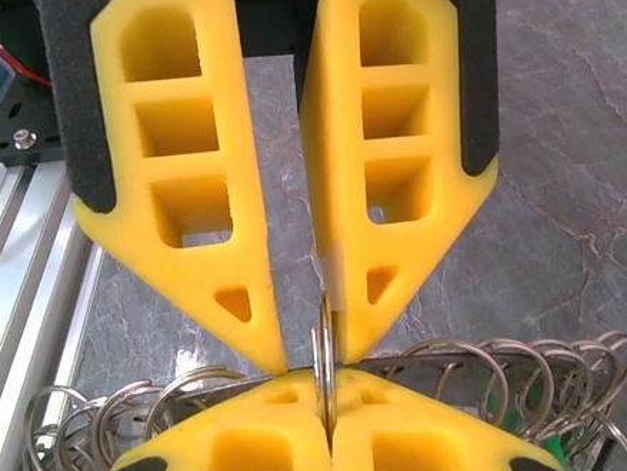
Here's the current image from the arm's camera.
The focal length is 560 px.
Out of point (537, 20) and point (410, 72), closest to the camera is point (410, 72).
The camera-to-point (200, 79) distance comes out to 7.8 cm.
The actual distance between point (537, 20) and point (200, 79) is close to 35.2 cm.
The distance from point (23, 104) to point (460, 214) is 38.0 cm.
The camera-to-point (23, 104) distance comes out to 38.3 cm.
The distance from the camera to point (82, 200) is 7.9 cm.
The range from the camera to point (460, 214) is 8.7 cm.
